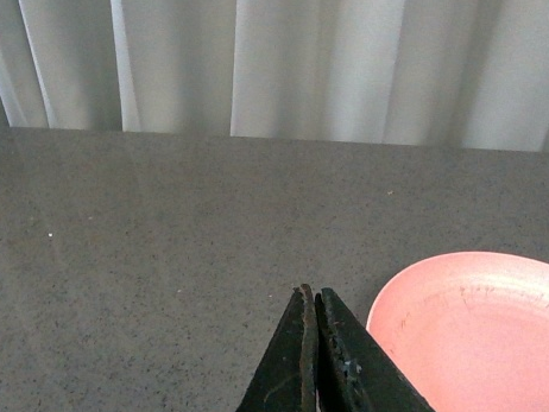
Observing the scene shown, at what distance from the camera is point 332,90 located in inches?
24.34

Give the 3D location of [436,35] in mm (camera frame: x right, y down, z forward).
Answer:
(189, -200, 553)

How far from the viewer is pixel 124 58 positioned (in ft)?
1.933

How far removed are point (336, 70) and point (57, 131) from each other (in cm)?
41.1

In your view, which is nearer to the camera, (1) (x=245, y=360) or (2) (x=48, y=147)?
(1) (x=245, y=360)

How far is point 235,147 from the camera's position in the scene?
64.3 cm

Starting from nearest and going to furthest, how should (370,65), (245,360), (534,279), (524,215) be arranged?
(245,360), (534,279), (524,215), (370,65)

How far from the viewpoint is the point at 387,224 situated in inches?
19.32

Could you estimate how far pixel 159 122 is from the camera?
25.85 inches

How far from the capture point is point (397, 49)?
555 mm

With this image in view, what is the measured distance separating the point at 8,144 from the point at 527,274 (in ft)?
2.139

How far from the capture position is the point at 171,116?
0.654 metres

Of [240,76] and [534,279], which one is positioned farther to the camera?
[240,76]

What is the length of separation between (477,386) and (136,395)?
0.771 feet

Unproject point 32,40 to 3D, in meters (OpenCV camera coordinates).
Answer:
(-0.302, -0.206, 0.583)

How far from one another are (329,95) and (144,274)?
34.2 cm

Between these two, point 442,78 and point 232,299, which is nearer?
point 232,299

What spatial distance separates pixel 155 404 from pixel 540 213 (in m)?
0.434

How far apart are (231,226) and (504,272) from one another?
25.7 centimetres

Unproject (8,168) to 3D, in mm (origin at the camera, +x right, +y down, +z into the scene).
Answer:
(-339, -49, 596)

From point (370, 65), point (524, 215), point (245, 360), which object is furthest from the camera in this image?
point (370, 65)

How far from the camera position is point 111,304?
39.5 cm

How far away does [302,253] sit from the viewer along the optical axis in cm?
45.1
